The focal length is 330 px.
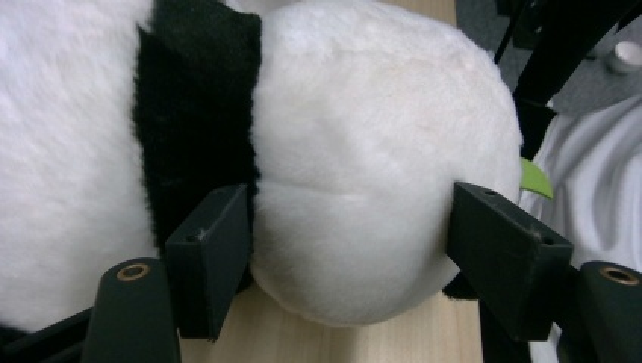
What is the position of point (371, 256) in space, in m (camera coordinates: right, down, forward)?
(0.014, 0.020, 0.086)

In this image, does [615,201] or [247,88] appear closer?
[247,88]

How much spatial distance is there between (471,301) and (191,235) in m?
0.171

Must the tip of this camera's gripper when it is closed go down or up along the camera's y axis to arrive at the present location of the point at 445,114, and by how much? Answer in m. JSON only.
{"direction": "up", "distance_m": 0.025}

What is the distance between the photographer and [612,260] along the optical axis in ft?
0.778

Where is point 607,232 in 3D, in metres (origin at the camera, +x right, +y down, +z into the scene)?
(0.221, 0.039, 0.249)

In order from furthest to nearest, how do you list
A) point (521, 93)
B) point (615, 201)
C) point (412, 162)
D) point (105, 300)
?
point (521, 93) → point (615, 201) → point (412, 162) → point (105, 300)

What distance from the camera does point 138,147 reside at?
9.8 centimetres

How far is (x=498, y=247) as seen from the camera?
0.233 ft

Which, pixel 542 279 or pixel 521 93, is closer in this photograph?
pixel 542 279

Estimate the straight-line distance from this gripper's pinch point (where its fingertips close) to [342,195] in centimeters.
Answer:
2.9

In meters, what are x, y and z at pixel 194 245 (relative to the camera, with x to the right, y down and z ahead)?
(-0.024, 0.012, 0.062)

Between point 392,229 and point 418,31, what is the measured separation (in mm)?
61

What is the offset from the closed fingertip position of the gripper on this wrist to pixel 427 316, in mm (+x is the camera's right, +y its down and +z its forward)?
(48, 68, 66)

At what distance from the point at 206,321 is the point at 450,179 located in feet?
0.231

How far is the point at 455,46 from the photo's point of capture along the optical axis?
10.2 cm

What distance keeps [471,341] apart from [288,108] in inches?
6.32

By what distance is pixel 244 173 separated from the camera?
0.329 ft

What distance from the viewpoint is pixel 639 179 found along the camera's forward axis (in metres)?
0.256

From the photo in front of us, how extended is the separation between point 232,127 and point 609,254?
286mm

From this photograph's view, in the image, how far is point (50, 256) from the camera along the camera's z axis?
0.096m

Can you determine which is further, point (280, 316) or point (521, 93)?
point (521, 93)

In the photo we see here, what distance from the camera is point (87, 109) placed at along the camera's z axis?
0.092 metres

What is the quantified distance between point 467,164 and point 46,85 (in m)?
0.119

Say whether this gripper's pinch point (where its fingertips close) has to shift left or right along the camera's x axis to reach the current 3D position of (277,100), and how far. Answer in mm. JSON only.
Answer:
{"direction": "left", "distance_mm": 23}

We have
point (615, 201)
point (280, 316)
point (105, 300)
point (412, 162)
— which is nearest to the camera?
point (105, 300)

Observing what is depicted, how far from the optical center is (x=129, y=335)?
4.7cm
